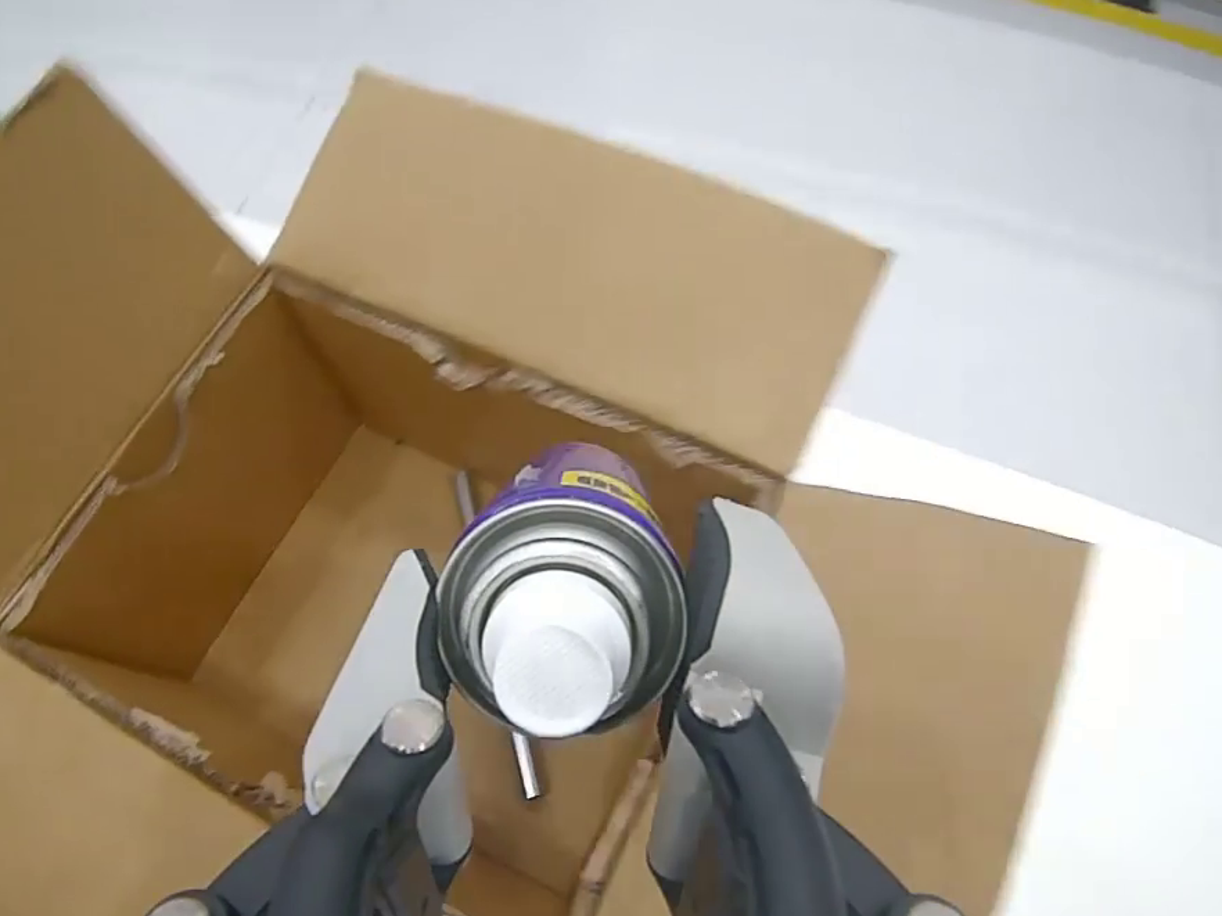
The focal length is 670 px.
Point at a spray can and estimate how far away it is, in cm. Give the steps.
Position in the image: (567, 539)
Edge pixels: (442, 654), (670, 544)
Size in the image = √((670 - 442)² + (654 - 544)²) = 253 px
Actual size ≈ 4.0 cm
Depth = focal length · actual size / size in the image = 670 · 4.0 / 253 = 10.6 cm
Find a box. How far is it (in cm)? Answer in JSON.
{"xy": [166, 452], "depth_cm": 36.0}
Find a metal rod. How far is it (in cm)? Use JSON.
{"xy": [462, 482], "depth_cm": 47.7}
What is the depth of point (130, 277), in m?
0.318
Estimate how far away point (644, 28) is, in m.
1.579
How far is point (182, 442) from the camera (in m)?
0.364
